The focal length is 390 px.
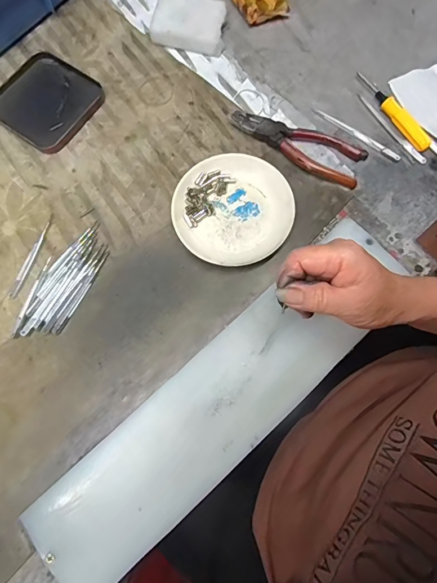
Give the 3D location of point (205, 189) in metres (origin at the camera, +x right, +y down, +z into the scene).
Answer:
(-0.014, -0.106, 0.401)

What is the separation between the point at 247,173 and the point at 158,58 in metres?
0.189

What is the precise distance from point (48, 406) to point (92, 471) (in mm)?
71

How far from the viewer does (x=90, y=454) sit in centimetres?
34.1

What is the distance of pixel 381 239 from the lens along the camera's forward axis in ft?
1.282

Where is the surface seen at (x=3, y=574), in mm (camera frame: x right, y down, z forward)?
(-175, 230, 315)

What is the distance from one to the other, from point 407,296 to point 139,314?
0.768 ft

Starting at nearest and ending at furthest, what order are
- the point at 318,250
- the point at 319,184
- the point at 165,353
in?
the point at 318,250 → the point at 165,353 → the point at 319,184

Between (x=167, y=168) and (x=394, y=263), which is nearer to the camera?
(x=394, y=263)

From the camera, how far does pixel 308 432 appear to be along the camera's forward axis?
39.5 cm

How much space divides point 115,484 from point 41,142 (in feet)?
1.153

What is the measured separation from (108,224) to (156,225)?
4.9cm

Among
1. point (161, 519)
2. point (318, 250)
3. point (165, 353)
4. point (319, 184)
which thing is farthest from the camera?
point (319, 184)

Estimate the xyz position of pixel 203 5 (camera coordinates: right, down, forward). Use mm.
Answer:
(-18, -324, 440)

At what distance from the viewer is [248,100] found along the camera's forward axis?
1.442 feet

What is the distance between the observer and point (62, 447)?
343 millimetres

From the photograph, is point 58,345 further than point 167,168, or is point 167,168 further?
point 167,168

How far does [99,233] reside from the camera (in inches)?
15.64

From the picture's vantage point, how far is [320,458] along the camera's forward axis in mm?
359

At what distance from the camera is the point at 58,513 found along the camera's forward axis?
1.043ft

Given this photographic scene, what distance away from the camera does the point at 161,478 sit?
0.325 metres

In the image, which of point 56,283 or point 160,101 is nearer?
point 56,283

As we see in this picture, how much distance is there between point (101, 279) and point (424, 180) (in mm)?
350
